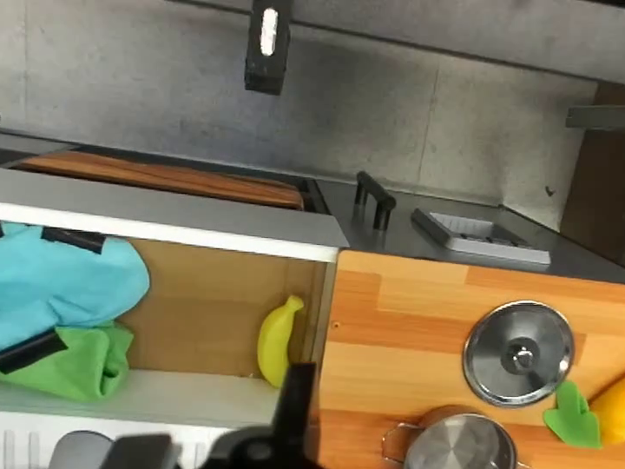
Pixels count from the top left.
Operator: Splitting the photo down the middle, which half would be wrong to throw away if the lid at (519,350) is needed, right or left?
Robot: Right
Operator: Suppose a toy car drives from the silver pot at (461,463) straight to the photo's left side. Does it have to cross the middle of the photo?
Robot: Yes
